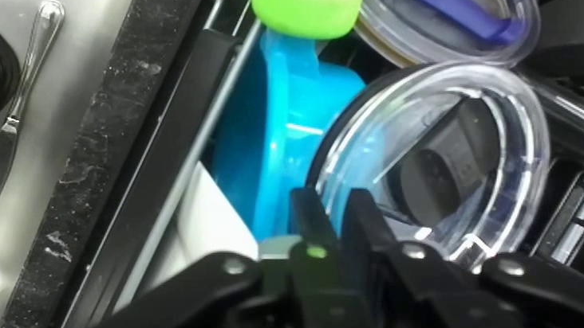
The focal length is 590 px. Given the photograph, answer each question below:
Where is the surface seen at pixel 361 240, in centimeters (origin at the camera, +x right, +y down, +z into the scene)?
(1.7, 2.0, 15.3)

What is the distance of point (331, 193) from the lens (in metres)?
0.182

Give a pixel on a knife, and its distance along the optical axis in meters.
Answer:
[15, 114], 0.490 meters

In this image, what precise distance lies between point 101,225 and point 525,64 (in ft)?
0.790

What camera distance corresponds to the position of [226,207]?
20.8 cm

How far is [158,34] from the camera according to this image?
37.5 cm

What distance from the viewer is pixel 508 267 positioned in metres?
0.126

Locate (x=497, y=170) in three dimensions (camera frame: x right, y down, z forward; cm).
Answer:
(6.5, 0.2, 19.7)

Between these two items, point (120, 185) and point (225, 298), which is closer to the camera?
point (225, 298)

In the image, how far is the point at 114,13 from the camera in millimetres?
474

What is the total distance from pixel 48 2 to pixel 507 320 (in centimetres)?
46.9

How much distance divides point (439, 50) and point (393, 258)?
0.369 feet

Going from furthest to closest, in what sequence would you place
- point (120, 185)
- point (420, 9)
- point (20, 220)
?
point (20, 220), point (120, 185), point (420, 9)

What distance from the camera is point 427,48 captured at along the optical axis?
0.710ft

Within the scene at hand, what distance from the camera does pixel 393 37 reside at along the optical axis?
0.696 ft

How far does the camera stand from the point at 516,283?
0.122 m

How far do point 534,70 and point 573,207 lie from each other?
21.7 centimetres

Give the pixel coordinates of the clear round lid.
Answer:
(517,186)

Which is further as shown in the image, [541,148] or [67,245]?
[67,245]
